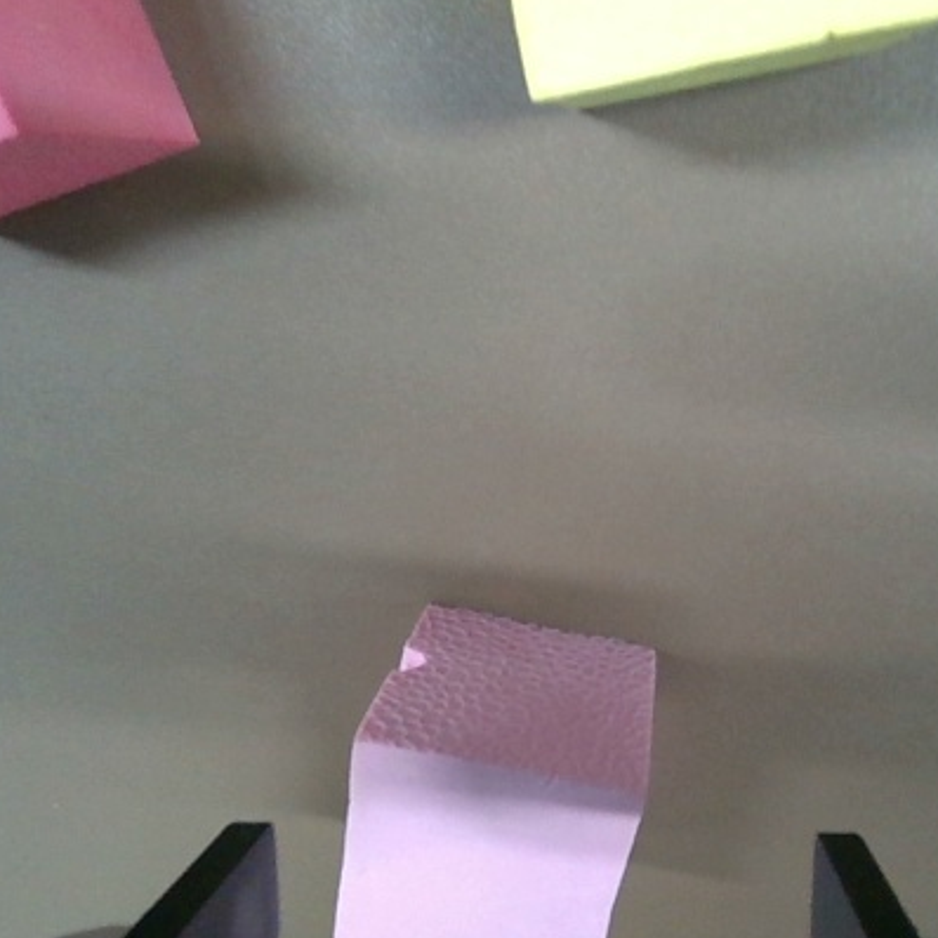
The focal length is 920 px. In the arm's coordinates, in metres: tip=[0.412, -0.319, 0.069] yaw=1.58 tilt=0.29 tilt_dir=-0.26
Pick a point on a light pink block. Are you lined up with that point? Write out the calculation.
Light pink block: pixel (498, 760)
Going straight down, the gripper lands at: (559, 811)
Gap right in the picture ≈ -0.012 m
Gap up in the picture ≈ 0.010 m
Picture right, in the arm's axes = (cos(yaw), sin(yaw)) = (cos(1.58), sin(1.58)) = (-0.009, 1.000)
Picture up, in the arm's axes = (-sin(yaw), cos(yaw)) = (-1.000, -0.009)
Move = gap right × picture right + gap up × picture up = -0.012 × (-0.009, 1.000) + 0.010 × (-1.000, -0.009) = (-0.010, -0.012) m
New position = tip + move = (0.412, -0.319) + (-0.010, -0.012) = (0.402, -0.331) m
Length of the move = √((-0.010)² + (-0.012)²) = 0.016 m
Lined up (within 0.02 m)? 0.016 < 0.02, so yes
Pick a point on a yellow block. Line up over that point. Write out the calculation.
Yellow block: pixel (613, 29)
Going straight down, the gripper lands at: (559, 811)
Gap right in the picture ≈ 0.013 m
Gap up in the picture ≈ 0.137 m
Picture right, in the arm's axes = (cos(yaw), sin(yaw)) = (cos(1.58), sin(1.58)) = (-0.009, 1.000)
Picture up, in the arm's axes = (-sin(yaw), cos(yaw)) = (-1.000, -0.009)
Move = gap right × picture right + gap up × picture up = 0.013 × (-0.009, 1.000) + 0.137 × (-1.000, -0.009) = (-0.137, 0.012) m
New position = tip + move = (0.412, -0.319) + (-0.137, 0.012) = (0.275, -0.307) m
Length of the move = √((-0.137)² + 0.012²) = 0.138 m
Lined up to begin with (within 0.02 m)? 0.138 ≥ 0.02, so no
